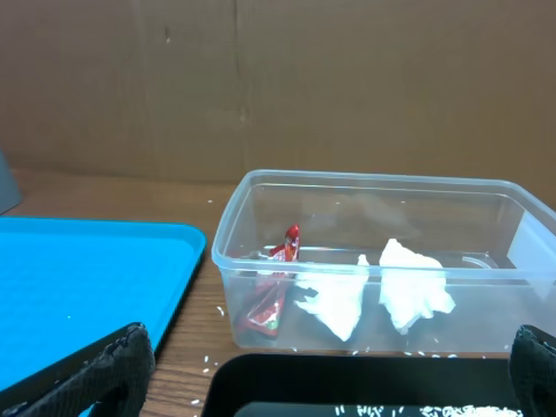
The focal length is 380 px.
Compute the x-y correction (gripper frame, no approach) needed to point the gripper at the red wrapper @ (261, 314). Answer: Shift 6 centimetres left and 13 centimetres down.
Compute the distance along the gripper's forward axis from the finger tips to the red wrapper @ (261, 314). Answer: The red wrapper @ (261, 314) is 17 centimetres ahead.
